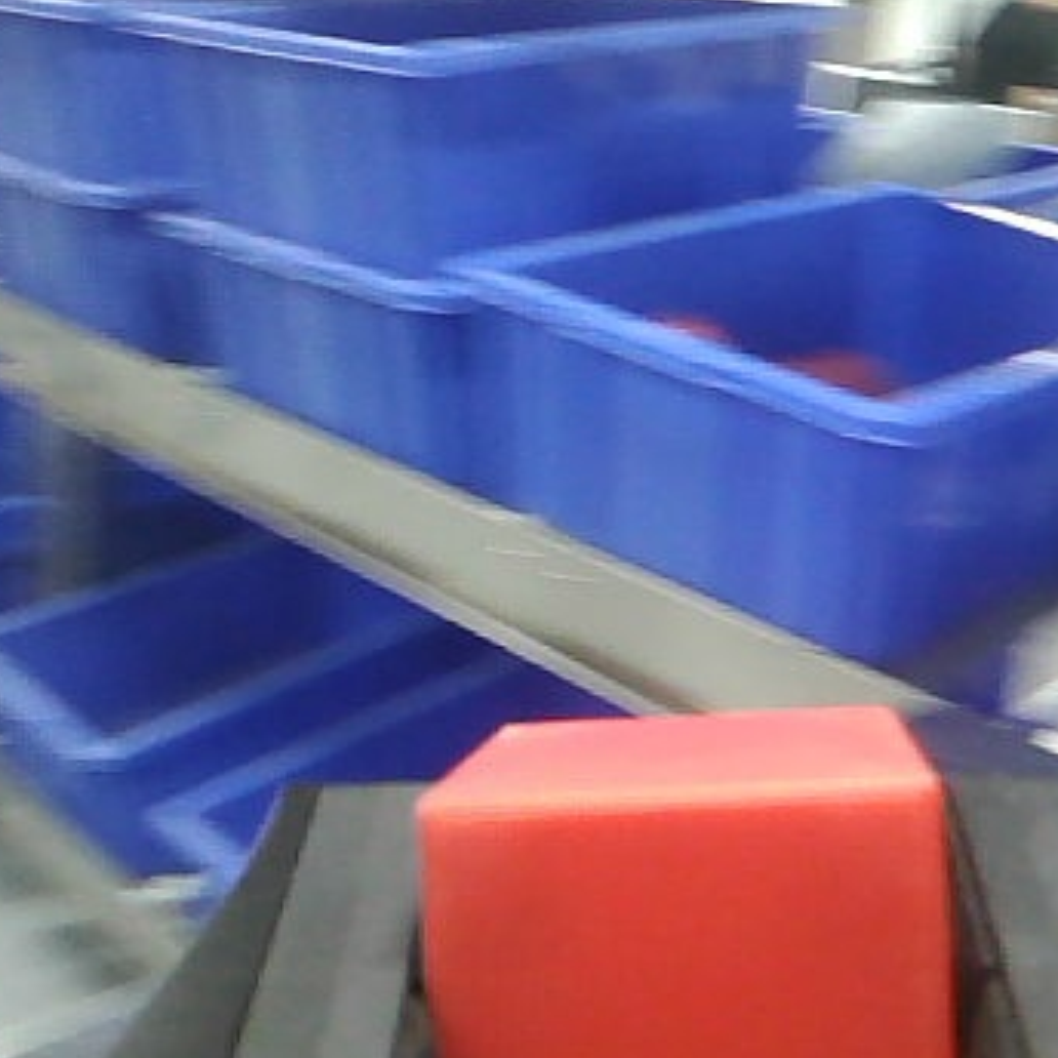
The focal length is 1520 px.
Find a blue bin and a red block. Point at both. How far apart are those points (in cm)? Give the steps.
Blue bin: pixel (395, 133), depth: about 98.0 cm
Red block: pixel (687, 918), depth: about 9.4 cm
Gap across the image: about 31.4 cm
Depth gap = 98.0 - 9.4 = 88.6 cm
Total distance = sqrt(gap across the image^2 + depth gap^2) = sqrt(31.4^2 + 88.6^2) = 94.0 cm
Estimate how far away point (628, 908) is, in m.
0.09
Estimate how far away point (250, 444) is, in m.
1.27
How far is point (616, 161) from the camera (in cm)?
113.6
